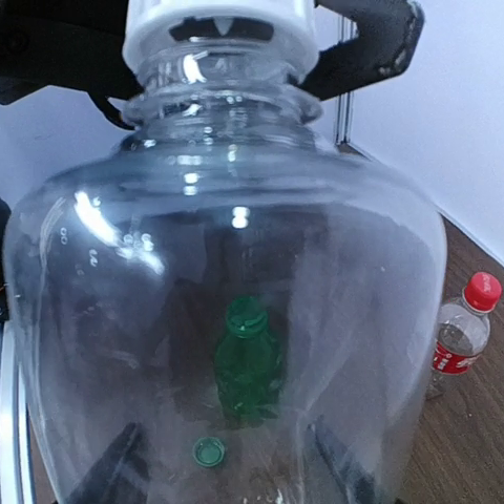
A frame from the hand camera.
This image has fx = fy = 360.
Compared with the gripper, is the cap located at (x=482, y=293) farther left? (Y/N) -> N
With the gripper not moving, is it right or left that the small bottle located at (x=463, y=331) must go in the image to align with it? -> left
